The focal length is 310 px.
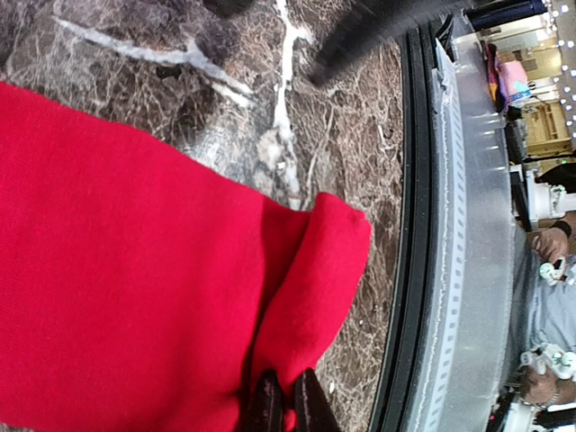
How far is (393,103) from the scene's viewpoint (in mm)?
178

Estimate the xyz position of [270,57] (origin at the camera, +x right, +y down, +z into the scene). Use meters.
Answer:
(-0.004, -0.064, 0.112)

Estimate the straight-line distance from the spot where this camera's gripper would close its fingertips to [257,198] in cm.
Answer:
5.9

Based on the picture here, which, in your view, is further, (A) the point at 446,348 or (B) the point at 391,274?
(A) the point at 446,348

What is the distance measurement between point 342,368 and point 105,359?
102 millimetres

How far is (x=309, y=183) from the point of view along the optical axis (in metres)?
0.120

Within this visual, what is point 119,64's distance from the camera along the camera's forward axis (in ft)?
0.241

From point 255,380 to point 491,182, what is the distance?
418 millimetres

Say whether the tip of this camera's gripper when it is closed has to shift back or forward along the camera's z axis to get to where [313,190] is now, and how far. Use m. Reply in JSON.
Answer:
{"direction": "forward", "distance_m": 0.032}

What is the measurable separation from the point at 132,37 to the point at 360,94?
0.117 metres

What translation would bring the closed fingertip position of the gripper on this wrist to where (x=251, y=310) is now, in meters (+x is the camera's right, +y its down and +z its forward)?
(-0.011, -0.024, 0.000)

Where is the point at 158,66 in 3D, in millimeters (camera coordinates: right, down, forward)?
(-37, -46, 82)

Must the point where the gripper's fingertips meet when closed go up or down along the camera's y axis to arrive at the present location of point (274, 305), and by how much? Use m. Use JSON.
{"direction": "up", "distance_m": 0.025}

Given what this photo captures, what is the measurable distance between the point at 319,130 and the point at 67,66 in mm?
98

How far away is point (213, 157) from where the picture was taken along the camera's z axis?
93 mm

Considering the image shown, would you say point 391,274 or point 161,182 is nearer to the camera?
point 161,182

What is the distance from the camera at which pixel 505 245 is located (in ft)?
1.381

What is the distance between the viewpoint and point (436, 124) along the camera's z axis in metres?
0.226

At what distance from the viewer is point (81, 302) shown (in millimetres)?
61

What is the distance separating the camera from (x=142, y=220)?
72mm

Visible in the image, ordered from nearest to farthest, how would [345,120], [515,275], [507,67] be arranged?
[345,120] → [507,67] → [515,275]

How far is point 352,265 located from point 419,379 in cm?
15.4

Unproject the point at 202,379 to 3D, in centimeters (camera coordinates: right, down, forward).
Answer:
(-2.2, 4.7, 7.9)

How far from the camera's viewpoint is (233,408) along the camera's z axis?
84 millimetres

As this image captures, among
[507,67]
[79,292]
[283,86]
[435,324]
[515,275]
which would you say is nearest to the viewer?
[79,292]

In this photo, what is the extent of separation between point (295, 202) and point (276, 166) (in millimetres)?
15

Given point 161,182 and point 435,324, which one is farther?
point 435,324
